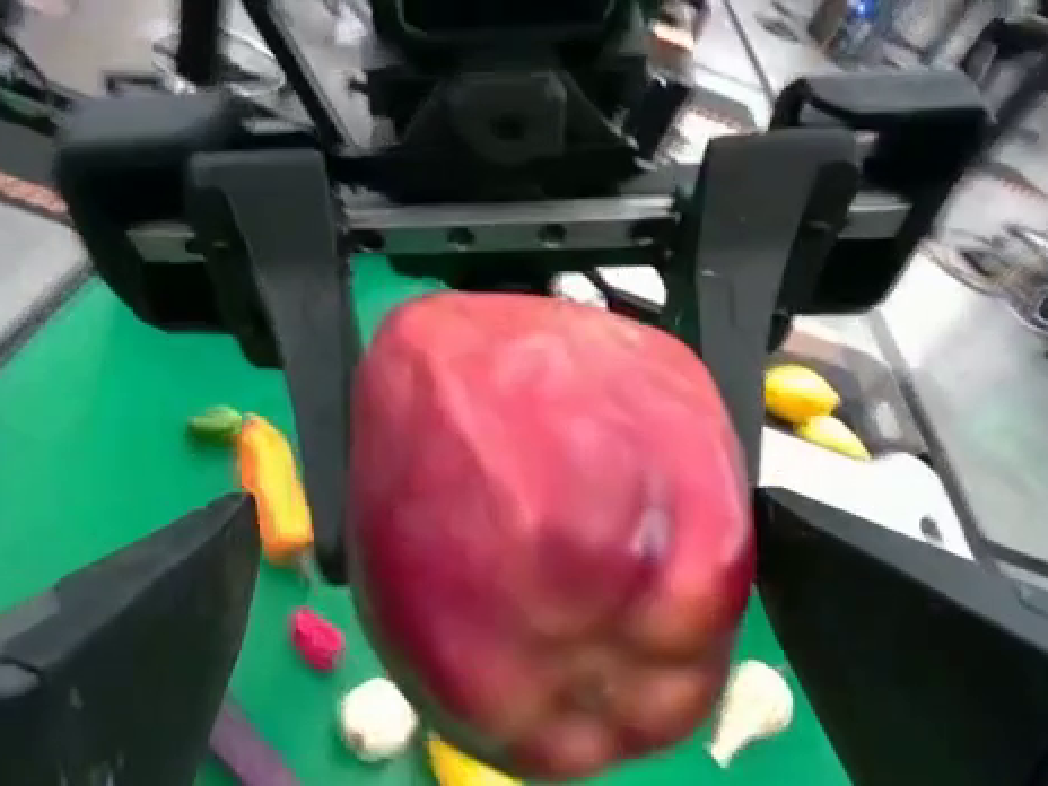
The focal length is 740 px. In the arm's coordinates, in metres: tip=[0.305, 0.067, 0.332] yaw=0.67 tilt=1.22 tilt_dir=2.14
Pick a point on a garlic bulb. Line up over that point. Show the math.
Garlic bulb: pixel (380, 719)
Spot straight below the gripper: (490, 527)
Gap right in the image ≈ 0.048 m, ignoring height (the point only appears left of the landing spot because of the viewpoint)
Gap up in the image ≈ 0.115 m, ignoring height (the point only appears below the landing spot because of the viewpoint)
Image right, in the arm's axes = (cos(yaw), sin(yaw)) = (cos(0.67), sin(0.67)) = (0.784, 0.621)
Image up, in the arm's axes = (-sin(yaw), cos(yaw)) = (-0.621, 0.784)
Move = gap right × image right + gap up × image up = 0.048 × (0.784, 0.621) + 0.115 × (-0.621, 0.784) = (-0.034, 0.120) m
Goal = tip + move = (0.305, 0.067) + (-0.034, 0.120) = (0.271, 0.187) m
Distance to move = √((-0.034)² + 0.120²) = 0.125 m
Already lined up (within 0.02 m)? 0.125 ≥ 0.02, so no
